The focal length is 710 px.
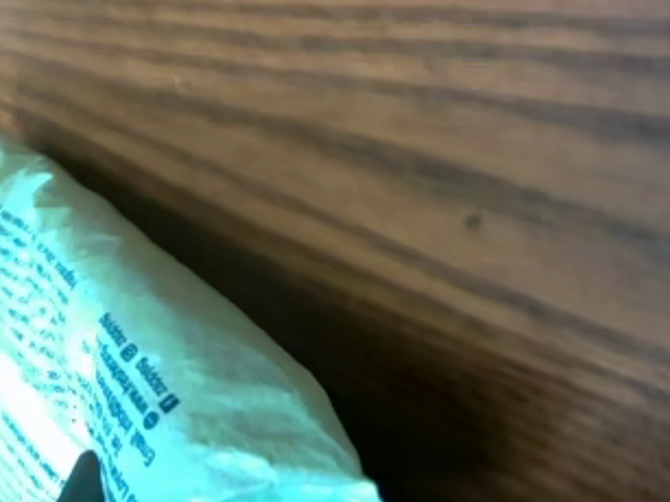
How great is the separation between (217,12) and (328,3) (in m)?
0.02

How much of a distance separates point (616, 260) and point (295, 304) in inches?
1.70

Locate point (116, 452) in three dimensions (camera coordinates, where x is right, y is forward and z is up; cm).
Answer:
(-2.4, 7.6, -2.2)

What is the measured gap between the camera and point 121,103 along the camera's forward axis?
12.2cm

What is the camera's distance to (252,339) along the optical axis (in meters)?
0.09

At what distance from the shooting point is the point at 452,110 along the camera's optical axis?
0.266 ft

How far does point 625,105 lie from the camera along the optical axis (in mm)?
70

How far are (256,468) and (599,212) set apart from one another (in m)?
0.04

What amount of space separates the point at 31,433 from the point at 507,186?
0.08 m

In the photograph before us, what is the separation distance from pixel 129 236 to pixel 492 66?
56 millimetres

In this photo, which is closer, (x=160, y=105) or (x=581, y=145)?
(x=581, y=145)

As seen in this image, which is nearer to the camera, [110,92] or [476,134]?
[476,134]

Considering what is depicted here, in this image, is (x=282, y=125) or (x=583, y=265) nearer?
(x=583, y=265)

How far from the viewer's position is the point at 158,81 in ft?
0.37

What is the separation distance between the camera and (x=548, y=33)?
0.07 meters

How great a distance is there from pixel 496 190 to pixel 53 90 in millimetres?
97

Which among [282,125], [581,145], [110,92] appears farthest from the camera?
[110,92]

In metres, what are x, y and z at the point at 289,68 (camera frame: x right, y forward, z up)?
(-0.006, 0.095, 0.024)

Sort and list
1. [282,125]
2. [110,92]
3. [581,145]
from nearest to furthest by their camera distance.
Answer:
[581,145], [282,125], [110,92]

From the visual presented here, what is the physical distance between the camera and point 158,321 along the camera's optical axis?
85 millimetres

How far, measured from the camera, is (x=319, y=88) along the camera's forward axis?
0.09m

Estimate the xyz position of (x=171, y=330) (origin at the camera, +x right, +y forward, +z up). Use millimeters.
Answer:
(-20, 84, -10)

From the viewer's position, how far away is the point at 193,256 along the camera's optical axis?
116 millimetres
